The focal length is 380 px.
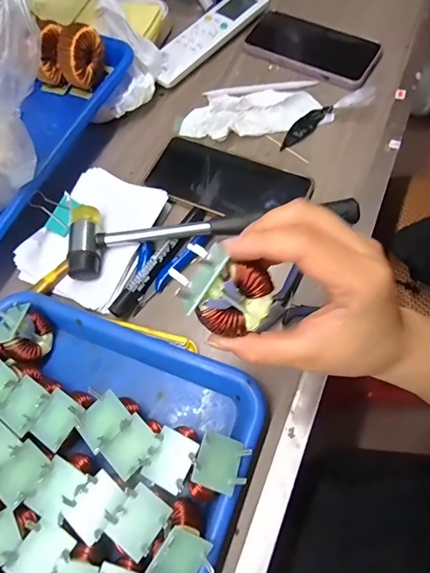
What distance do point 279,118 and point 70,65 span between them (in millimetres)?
225

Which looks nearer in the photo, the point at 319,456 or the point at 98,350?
the point at 98,350

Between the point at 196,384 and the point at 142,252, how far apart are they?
0.134 meters

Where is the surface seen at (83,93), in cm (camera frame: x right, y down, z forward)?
(-14.4, -21.1, 41.3)

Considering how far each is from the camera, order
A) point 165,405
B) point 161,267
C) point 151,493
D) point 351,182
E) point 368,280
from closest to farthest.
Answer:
1. point 368,280
2. point 151,493
3. point 165,405
4. point 161,267
5. point 351,182

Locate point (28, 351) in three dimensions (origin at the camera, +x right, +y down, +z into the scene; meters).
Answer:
(-0.154, 0.053, 0.311)

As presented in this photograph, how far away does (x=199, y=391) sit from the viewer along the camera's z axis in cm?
31.7

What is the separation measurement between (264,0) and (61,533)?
0.606 metres

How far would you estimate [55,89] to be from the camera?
42.2cm

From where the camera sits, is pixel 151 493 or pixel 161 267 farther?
pixel 161 267

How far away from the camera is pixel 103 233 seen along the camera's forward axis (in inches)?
13.97

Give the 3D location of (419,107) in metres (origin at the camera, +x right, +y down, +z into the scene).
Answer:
(0.624, -0.546, 1.154)

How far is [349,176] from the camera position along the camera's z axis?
39.9cm

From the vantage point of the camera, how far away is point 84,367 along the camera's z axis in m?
0.329

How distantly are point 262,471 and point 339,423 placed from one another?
160 mm

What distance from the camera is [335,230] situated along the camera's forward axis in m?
0.184

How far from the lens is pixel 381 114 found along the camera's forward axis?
41.6 cm

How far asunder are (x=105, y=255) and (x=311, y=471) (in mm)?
314

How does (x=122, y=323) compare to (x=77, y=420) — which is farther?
(x=122, y=323)

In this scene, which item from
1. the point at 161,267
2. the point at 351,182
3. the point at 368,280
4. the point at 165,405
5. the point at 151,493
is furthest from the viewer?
the point at 351,182

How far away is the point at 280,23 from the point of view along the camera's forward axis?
1.575 feet

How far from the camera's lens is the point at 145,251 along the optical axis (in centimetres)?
36.0

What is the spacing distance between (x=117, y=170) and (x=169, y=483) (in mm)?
314
